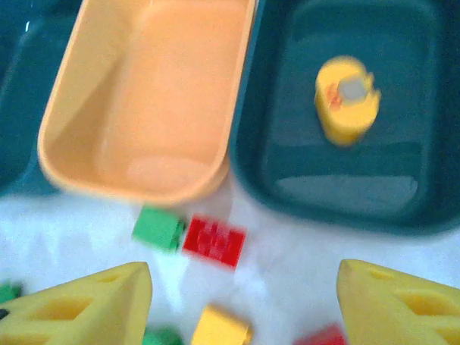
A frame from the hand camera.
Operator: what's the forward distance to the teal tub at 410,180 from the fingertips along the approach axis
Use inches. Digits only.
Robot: 5.6
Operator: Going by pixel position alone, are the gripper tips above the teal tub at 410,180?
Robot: Nope
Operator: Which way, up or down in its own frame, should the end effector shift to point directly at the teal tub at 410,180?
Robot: down
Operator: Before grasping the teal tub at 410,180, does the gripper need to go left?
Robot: Nope
